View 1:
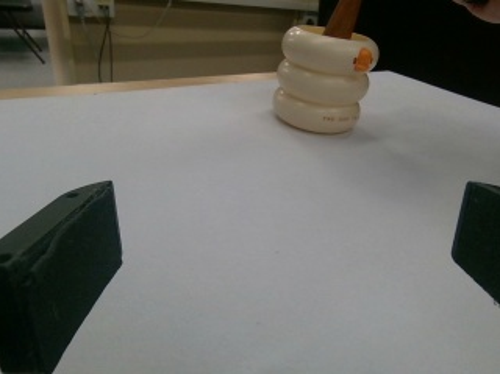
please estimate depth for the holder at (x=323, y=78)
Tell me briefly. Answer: 34.2 centimetres, roughly.
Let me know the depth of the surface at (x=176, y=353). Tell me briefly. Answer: Close to 14.7 centimetres.
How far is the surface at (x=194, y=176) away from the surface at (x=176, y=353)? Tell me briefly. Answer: About 14.6 centimetres.
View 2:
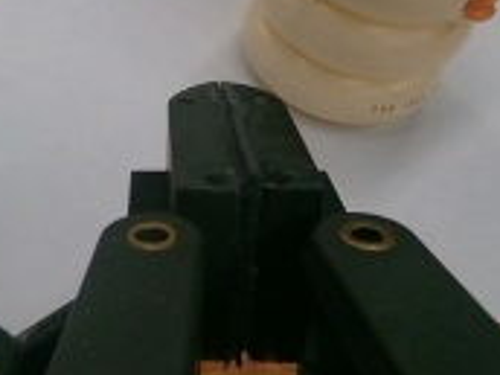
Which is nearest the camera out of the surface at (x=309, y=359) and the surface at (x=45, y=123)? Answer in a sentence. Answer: Pretty sure it's the surface at (x=309, y=359).
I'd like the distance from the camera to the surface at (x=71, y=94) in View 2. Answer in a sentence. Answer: The surface at (x=71, y=94) in View 2 sits about 29.4 centimetres away.
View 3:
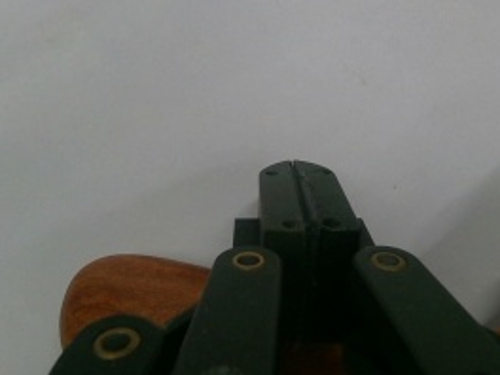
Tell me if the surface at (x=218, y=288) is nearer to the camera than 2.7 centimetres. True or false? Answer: False
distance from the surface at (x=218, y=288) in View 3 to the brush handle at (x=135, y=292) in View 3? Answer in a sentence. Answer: It comes to 3.2 centimetres.
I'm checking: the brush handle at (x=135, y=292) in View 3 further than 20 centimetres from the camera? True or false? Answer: False
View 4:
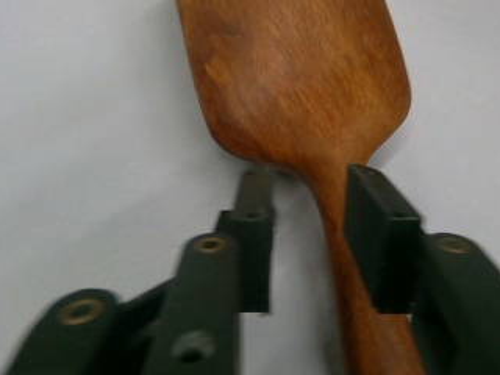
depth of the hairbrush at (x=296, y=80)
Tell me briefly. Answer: 10.1 centimetres, roughly.
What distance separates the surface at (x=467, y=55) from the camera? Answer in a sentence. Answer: It's roughly 17.4 centimetres from the lens.
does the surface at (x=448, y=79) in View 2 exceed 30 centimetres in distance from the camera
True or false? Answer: True
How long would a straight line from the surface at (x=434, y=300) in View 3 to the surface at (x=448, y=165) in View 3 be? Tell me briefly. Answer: Roughly 6.7 centimetres.
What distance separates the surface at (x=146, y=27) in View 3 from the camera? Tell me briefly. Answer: Roughly 12.7 centimetres from the viewpoint.
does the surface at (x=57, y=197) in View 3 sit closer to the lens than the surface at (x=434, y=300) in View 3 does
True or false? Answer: False
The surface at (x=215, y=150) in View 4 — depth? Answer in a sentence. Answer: The surface at (x=215, y=150) in View 4 sits about 15.0 centimetres away.
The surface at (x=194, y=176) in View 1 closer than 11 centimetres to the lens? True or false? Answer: False
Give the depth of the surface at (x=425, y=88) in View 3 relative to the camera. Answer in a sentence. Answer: That's 12.2 centimetres.
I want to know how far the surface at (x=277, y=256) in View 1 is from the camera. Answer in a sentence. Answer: I'd estimate 20.6 centimetres.
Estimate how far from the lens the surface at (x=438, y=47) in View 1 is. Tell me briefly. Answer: Close to 99.5 centimetres.
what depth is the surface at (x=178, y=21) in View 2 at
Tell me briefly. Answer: Estimated at 34.0 centimetres.
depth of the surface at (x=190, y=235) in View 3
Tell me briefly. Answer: Around 11.5 centimetres.
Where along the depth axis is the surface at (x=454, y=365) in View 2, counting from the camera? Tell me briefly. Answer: Looks like 6.0 centimetres.
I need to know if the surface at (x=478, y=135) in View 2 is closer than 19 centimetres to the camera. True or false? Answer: False
